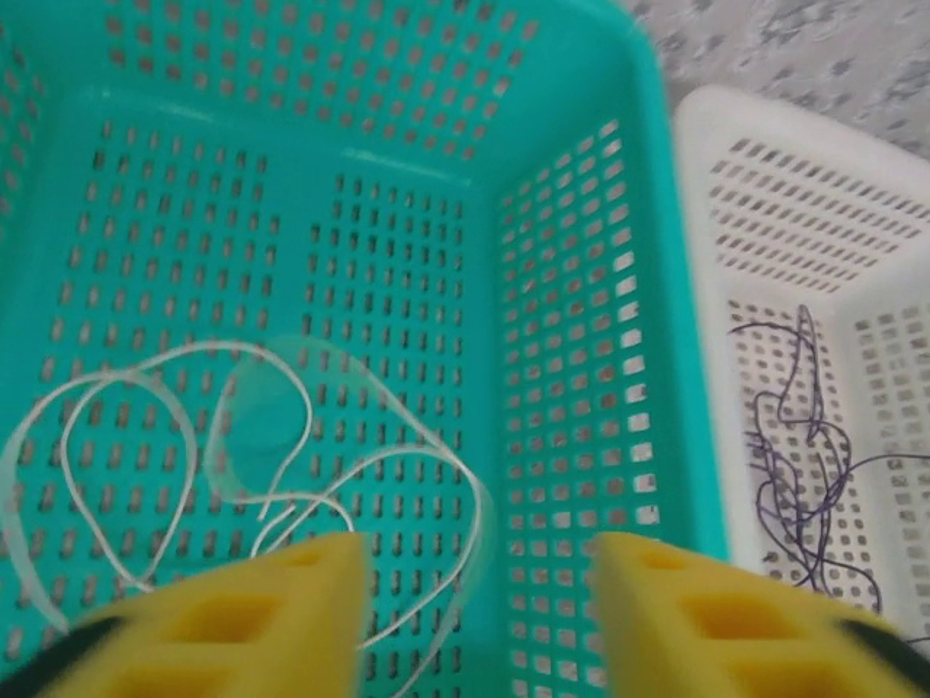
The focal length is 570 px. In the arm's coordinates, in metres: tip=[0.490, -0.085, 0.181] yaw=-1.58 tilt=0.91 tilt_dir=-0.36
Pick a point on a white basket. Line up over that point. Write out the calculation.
White basket: pixel (699, 220)
Spot straight below the gripper: (324, 575)
Offset right in the image ~ 0.114 m
Offset up in the image ~ 0.128 m
Image right, in the arm's axes = (cos(yaw), sin(yaw)) = (cos(-1.58), sin(-1.58)) = (-0.009, -1.000)
Image up, in the arm's axes = (-sin(yaw), cos(yaw)) = (1.000, -0.009)
Move = offset right * image right + offset up * image up = 0.114 * (-0.009, -1.000) + 0.128 * (1.000, -0.009) = (0.127, -0.115) m
Target = tip + move = (0.490, -0.085) + (0.127, -0.115) = (0.617, -0.200) m
Distance to move = sqrt(0.127**2 + (-0.115)**2) = 0.171 m
Lined up before moving (within 0.02 m)? 0.171 >= 0.02, so no
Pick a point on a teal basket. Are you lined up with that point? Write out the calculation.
Teal basket: pixel (580, 293)
Spot straight below the gripper: (324, 575)
Offset right in the image ~ 0.084 m
Offset up in the image ~ 0.111 m
Image right, in the arm's axes = (cos(yaw), sin(yaw)) = (cos(-1.58), sin(-1.58)) = (-0.009, -1.000)
Image up, in the arm's axes = (-sin(yaw), cos(yaw)) = (1.000, -0.009)
Move = offset right * image right + offset up * image up = 0.084 * (-0.009, -1.000) + 0.111 * (1.000, -0.009) = (0.110, -0.085) m
Target = tip + move = (0.490, -0.085) + (0.110, -0.085) = (0.600, -0.170) m
Distance to move = sqrt(0.110**2 + (-0.085)**2) = 0.139 m
Lined up (within 0.02 m)? 0.139 >= 0.02, so no
